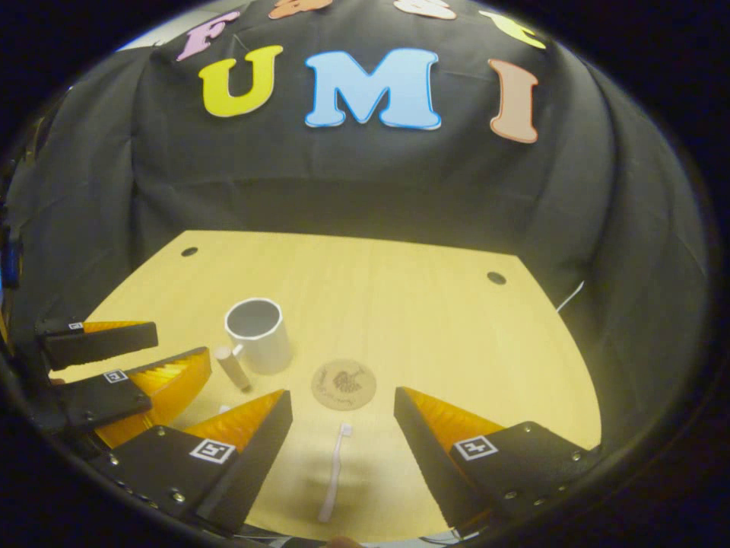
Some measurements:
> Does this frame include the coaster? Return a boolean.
True
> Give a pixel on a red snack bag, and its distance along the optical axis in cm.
Red snack bag not found
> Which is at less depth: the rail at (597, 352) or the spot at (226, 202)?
Can't see any rail
